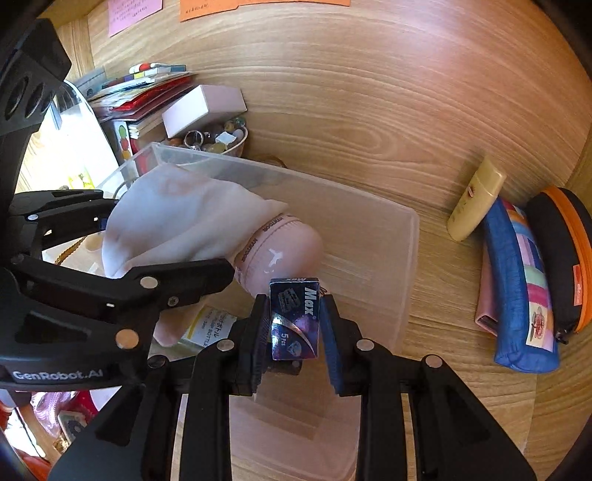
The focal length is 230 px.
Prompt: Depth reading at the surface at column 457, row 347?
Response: 0.144 metres

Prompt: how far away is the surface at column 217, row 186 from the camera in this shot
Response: 0.118 metres

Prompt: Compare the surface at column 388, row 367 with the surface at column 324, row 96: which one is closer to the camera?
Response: the surface at column 388, row 367

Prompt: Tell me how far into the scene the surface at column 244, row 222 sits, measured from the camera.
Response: 0.113 metres

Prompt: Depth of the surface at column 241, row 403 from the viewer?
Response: 0.125 metres

